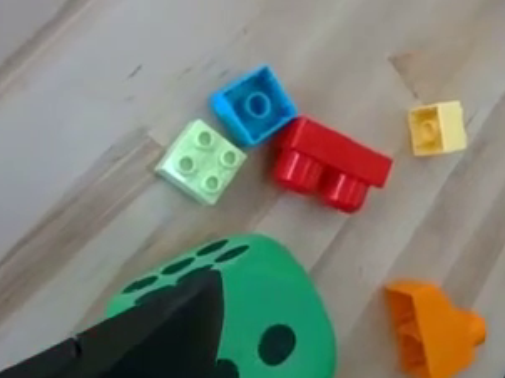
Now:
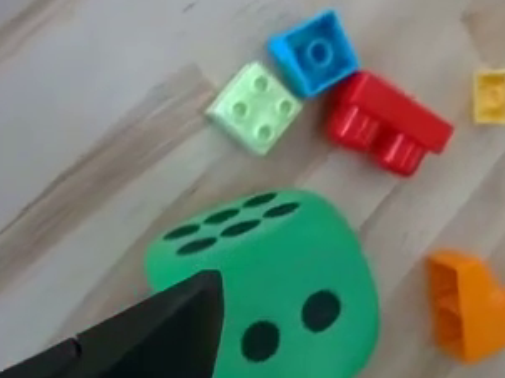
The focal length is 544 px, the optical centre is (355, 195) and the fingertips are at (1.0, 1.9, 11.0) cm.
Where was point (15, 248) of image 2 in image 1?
out of view
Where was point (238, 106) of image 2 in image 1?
[184, 160]
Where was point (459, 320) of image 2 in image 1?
[420, 345]
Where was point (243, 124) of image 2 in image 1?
[190, 177]
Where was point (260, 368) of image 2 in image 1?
out of view
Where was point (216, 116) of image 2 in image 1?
[165, 172]
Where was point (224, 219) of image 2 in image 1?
[180, 268]
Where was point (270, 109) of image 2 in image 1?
[215, 161]
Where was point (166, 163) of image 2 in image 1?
[121, 220]
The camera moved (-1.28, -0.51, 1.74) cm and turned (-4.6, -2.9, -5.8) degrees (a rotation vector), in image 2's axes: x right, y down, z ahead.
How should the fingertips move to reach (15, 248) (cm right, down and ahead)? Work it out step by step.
In image 1: out of view, so can't triangulate
Depth ≈ 23.2 cm
Right of the camera ≈ -14.7 cm
Down from the camera ≈ 2.3 cm
From the fingertips = (right, down, depth) - fingertips = (-14.7, 2.3, 23.2) - (1.0, 1.9, 11.0) = (-15.7, 0.4, 12.2) cm
If I closed now, would that point be between the fingertips? no
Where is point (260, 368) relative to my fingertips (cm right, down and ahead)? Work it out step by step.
In image 1: out of view, so can't triangulate
Depth ≈ 20.8 cm
Right of the camera = (x - centre x) × depth / focal length = (260 - 355) × 20.8 / 544 = -3.6 cm
Down from the camera = (y - centre y) × depth / focal length = (368 - 195) × 20.8 / 544 = 6.6 cm
From the fingertips = (right, down, depth) - fingertips = (-3.6, 6.6, 20.8) - (1.0, 1.9, 11.0) = (-4.6, 4.7, 9.8) cm
If I closed now, would that point be between the fingertips? no
